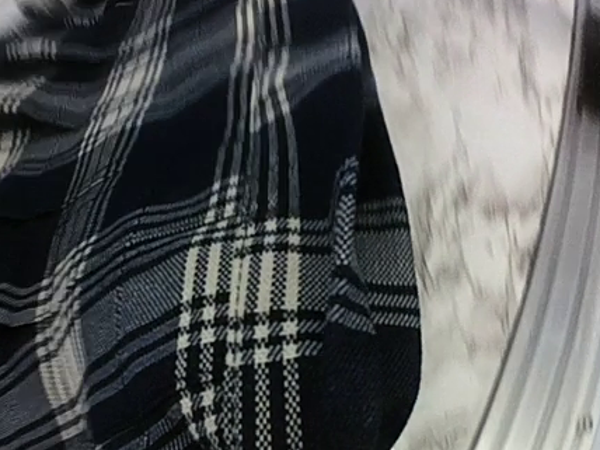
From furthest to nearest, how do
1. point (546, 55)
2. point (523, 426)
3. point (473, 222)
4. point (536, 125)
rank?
point (546, 55) → point (536, 125) → point (473, 222) → point (523, 426)

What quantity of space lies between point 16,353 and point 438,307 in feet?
0.84

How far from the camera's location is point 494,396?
272 millimetres

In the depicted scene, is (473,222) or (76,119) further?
(473,222)

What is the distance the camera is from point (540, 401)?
0.892 ft

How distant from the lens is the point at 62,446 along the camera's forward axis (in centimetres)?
18.8

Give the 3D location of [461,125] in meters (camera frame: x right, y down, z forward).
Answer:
(0.133, -0.083, 0.369)

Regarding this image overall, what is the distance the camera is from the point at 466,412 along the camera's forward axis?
0.27 meters

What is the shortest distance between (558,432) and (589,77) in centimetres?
36.7

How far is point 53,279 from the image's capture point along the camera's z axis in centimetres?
23.4

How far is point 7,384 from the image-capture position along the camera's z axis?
20.2cm

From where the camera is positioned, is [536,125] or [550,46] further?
[550,46]

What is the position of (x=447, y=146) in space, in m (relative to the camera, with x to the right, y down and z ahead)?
(0.116, -0.063, 0.357)

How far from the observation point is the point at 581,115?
1.310ft

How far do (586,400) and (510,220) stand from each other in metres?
0.14

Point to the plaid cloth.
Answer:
[153,267]

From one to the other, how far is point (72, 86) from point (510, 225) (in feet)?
1.10

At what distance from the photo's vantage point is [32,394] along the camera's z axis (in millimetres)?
202
